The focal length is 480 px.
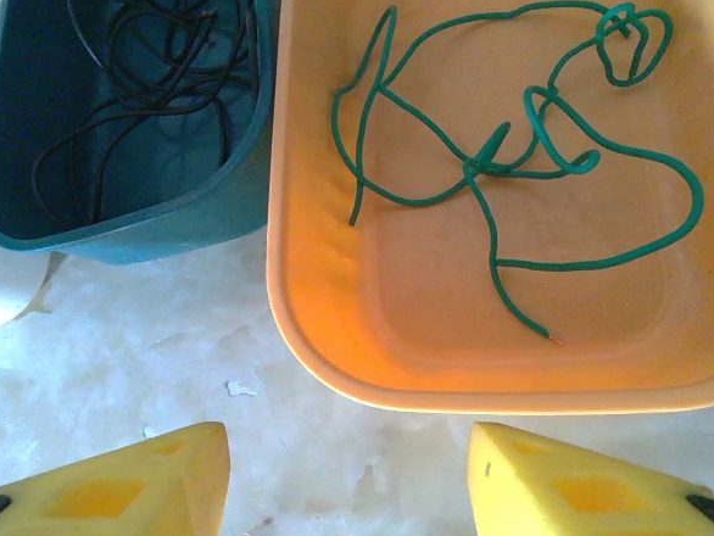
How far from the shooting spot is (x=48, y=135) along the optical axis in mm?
270

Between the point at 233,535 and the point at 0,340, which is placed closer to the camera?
the point at 233,535

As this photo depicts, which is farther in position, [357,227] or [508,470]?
[357,227]

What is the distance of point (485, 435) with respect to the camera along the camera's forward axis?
0.276 ft

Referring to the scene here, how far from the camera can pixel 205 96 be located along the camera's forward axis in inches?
11.18

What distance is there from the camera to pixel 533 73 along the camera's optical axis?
22.7 centimetres

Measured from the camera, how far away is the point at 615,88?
0.213m

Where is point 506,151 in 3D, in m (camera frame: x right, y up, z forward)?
(0.068, 0.053, 0.220)

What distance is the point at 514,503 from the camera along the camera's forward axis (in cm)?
7.1

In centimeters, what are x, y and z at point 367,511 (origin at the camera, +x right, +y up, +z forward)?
(0.4, -10.0, 19.8)

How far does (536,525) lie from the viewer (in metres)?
0.064

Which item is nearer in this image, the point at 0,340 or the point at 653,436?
the point at 653,436

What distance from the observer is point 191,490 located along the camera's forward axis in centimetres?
7.3

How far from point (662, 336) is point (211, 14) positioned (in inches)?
11.09

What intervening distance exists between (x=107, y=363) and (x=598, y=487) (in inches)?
9.94

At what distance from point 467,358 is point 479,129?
0.351 feet

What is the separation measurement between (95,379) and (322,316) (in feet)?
0.506
